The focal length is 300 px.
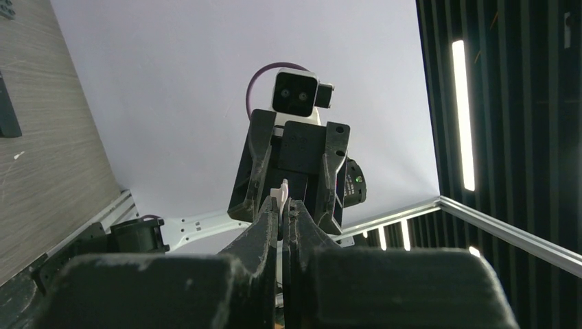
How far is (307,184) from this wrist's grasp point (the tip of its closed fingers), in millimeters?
114

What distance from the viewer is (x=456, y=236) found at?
2888 millimetres

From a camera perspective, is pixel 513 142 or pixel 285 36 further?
pixel 513 142

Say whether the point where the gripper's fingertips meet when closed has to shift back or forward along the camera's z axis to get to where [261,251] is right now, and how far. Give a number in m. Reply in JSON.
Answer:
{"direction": "back", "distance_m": 0.070}

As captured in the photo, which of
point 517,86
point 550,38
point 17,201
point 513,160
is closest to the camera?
point 17,201

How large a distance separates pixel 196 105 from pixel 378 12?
572mm

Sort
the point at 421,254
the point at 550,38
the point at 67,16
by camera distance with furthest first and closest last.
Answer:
the point at 550,38 → the point at 67,16 → the point at 421,254

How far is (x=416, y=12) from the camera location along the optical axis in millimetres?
861

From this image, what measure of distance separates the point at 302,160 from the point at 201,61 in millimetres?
620

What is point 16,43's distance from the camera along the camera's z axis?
510 mm

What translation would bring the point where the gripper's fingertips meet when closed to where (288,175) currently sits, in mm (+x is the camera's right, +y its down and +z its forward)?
(1, -9, 113)

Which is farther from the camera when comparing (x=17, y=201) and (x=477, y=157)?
(x=477, y=157)

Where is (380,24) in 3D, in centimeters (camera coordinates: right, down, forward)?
(25.7, -40.5, 84.5)

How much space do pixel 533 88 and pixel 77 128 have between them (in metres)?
2.25

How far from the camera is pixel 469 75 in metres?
2.17

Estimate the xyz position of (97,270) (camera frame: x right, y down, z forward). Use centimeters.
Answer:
(-2.2, 1.2, 3.3)

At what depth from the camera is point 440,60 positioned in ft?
7.87

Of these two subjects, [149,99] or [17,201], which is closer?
[17,201]

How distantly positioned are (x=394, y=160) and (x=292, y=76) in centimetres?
72.5

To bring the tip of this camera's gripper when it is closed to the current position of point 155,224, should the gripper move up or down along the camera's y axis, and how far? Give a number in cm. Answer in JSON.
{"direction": "down", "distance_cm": 8.5}

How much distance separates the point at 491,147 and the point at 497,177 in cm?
24.0

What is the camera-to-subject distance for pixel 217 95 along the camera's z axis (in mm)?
794

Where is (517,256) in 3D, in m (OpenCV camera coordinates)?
(1.721, 0.689, 2.226)

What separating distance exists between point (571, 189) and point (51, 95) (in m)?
2.43

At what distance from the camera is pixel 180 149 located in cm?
80.1

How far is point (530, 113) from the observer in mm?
1801

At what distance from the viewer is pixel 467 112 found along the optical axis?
88.89 inches
